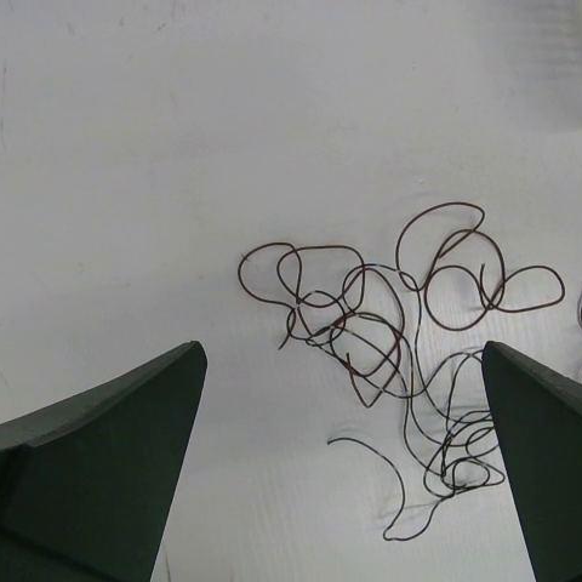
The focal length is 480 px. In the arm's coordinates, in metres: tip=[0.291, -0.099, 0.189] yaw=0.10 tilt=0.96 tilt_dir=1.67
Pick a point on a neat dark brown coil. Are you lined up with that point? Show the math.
Neat dark brown coil: at (461, 449)
Where the gripper would land, going straight down: (344, 343)
Gap right in the picture ≈ 0.080 m
Gap up in the picture ≈ -0.072 m
Picture right, in the arm's axes = (cos(yaw), sin(yaw)) = (cos(0.10), sin(0.10)) = (0.995, 0.100)
Picture up, in the arm's axes = (-sin(yaw), cos(yaw)) = (-0.100, 0.995)
Move = gap right · picture right + gap up · picture up = 0.080 · (0.995, 0.100) + (-0.072) · (-0.100, 0.995) = (0.087, -0.064) m
New position = tip + move = (0.291, -0.099) + (0.087, -0.064) = (0.378, -0.163) m
Length of the move = √(0.087² + (-0.064)²) = 0.108 m
Lined up (within 0.02 m)? 0.108 ≥ 0.02, so no
